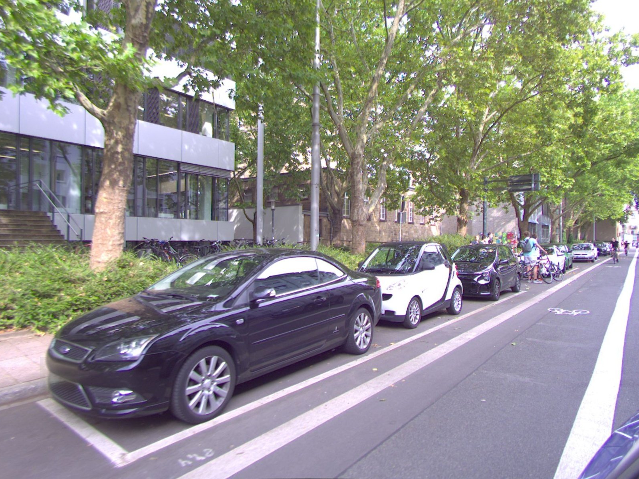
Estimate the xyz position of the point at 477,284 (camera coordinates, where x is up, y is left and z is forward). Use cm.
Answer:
(-111, -412, 1043)

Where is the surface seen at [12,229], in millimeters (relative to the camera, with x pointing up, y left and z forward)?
(295, 9095, 11497)

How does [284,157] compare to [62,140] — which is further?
[284,157]

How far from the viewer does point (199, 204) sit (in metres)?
23.7

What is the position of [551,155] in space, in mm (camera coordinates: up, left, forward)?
(5558, -15826, 27416)

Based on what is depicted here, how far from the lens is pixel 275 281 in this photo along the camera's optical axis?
600cm

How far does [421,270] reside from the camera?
7396 millimetres

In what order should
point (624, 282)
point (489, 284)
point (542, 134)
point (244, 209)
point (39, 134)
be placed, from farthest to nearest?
point (244, 209) > point (542, 134) > point (39, 134) > point (624, 282) > point (489, 284)

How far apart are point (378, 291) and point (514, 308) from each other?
14.8 feet

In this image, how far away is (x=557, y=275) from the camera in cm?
1752

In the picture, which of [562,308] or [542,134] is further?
[542,134]

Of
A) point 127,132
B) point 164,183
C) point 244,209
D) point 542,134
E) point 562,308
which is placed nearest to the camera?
point 127,132

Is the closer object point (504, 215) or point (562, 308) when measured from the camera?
point (562, 308)

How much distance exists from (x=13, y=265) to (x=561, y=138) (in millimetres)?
25472

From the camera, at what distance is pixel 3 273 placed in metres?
6.45

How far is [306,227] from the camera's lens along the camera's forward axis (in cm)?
3428

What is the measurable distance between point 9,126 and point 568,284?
870 inches

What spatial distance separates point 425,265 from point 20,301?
21.6ft

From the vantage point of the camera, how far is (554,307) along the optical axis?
30.0 feet

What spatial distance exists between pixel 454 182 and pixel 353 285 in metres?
19.5

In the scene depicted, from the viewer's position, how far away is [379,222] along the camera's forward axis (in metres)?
44.0

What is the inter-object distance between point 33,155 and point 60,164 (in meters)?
1.13

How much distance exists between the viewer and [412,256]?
891cm
